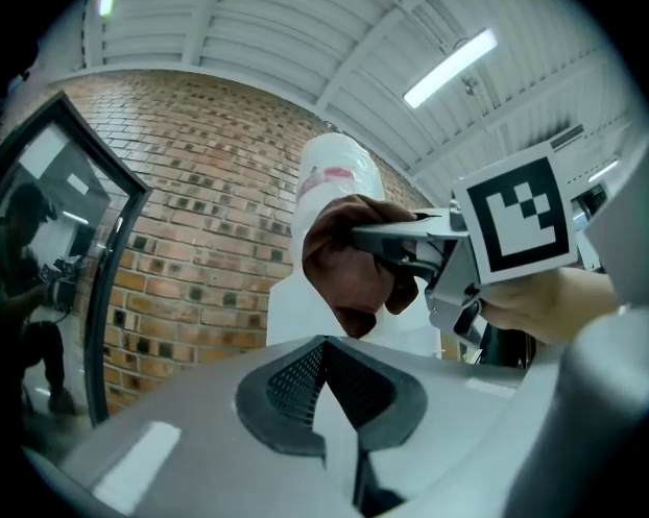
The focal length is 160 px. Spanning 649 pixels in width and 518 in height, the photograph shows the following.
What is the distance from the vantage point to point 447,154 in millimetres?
1654

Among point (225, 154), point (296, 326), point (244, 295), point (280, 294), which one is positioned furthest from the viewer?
point (225, 154)

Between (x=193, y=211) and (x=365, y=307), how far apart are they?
2.034 feet

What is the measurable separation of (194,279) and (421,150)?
9.375 ft

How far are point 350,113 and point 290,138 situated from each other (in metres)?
1.25

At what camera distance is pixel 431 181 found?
2224 mm

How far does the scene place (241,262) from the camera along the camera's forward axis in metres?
0.50

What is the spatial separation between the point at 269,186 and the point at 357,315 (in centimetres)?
69.2

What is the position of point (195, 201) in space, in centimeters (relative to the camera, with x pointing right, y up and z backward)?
(-46.6, 20.9, -45.8)

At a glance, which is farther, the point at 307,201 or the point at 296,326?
the point at 307,201

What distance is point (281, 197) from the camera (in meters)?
0.67

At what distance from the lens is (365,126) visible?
1.61m

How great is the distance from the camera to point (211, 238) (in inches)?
18.21

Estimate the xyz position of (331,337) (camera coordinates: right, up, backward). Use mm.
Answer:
(5, -53, -101)

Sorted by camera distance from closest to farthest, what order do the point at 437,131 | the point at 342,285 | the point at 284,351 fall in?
the point at 284,351
the point at 342,285
the point at 437,131

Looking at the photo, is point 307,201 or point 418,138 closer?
point 307,201

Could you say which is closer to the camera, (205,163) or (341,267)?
(341,267)

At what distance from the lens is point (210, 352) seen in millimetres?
361

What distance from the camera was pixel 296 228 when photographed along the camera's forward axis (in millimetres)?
380

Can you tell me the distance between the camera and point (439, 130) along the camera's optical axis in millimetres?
1499

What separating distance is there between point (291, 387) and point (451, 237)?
12.6 centimetres

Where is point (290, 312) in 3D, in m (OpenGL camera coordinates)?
(-0.058, -0.091, -0.258)

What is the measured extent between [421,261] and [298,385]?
0.12 m
